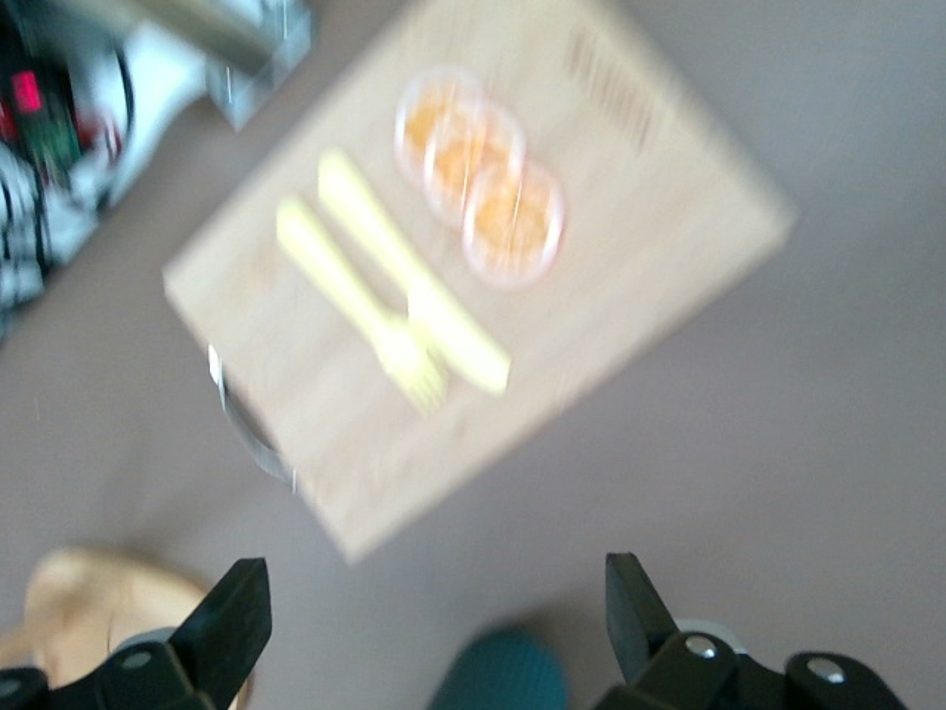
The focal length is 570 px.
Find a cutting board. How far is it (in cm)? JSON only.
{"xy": [671, 218], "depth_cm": 30.6}
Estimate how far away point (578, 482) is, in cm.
34.4
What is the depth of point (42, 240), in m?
0.415
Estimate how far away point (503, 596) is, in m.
0.364
